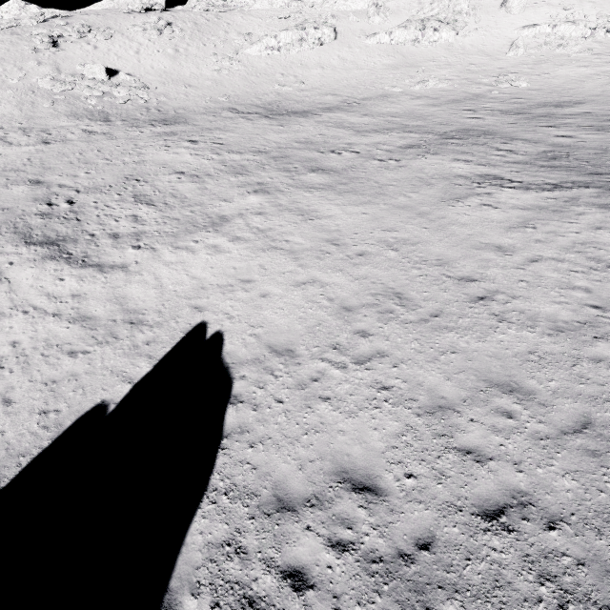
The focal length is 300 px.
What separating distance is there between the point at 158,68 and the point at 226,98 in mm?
10815

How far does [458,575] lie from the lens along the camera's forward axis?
199 inches

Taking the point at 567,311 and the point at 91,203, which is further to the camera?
the point at 91,203

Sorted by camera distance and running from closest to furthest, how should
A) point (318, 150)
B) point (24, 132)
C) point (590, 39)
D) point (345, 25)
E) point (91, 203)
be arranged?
point (91, 203), point (318, 150), point (24, 132), point (590, 39), point (345, 25)

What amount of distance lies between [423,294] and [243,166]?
577 inches

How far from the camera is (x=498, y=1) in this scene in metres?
41.7

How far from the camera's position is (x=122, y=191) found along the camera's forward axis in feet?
57.3

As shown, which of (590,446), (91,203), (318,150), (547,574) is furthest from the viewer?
(318,150)

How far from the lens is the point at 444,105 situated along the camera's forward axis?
28.7 m

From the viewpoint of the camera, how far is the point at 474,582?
494 cm

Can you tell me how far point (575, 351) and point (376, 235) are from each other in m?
7.67

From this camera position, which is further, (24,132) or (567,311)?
(24,132)

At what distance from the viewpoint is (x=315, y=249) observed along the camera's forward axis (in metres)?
12.9

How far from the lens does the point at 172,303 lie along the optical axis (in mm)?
11414

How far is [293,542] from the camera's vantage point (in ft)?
18.9

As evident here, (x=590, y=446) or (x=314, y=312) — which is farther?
(x=314, y=312)

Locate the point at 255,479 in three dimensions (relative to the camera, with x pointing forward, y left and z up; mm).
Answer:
(6684, 1076, -3833)

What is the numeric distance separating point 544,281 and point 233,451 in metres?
10.4

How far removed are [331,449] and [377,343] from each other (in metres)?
3.30

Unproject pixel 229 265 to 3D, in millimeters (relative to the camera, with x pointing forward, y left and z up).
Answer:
(12766, 3171, 1656)

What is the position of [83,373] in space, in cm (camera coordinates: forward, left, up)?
(941, 683, -210)

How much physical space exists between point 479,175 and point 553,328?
10607 mm

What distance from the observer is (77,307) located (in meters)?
11.5
